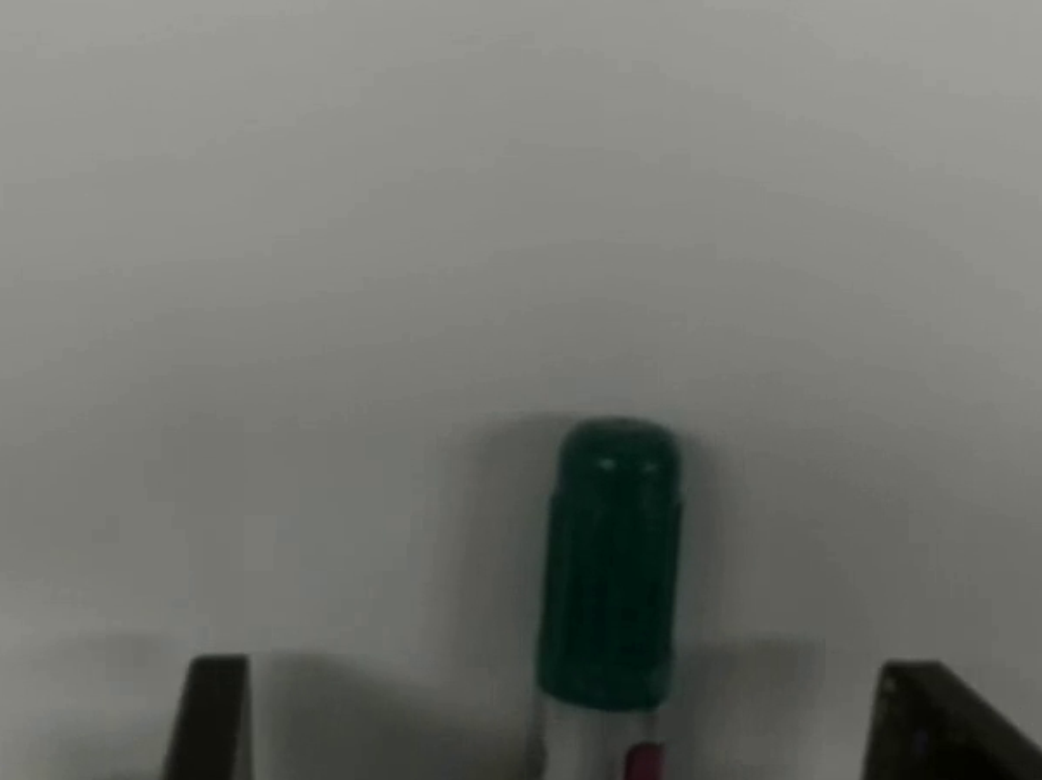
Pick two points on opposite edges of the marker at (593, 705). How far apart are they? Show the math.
Actual span: about 1.4 cm
Edge pixels: (538, 701), (656, 710)
Span in the image = sqrt((656 - 538)^2 + (710 - 701)^2) = 118 px
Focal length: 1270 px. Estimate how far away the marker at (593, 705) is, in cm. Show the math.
Distance = focal length * actual span / span in the image = 1270 * 1.4 / 118 = 15.1 cm
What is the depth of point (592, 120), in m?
0.150
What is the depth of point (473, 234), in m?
0.154
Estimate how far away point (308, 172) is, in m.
0.151
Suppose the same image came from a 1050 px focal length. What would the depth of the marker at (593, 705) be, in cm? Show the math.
Distance = focal length * actual span / span in the image = 1050 * 1.4 / 118 = 12.5 cm
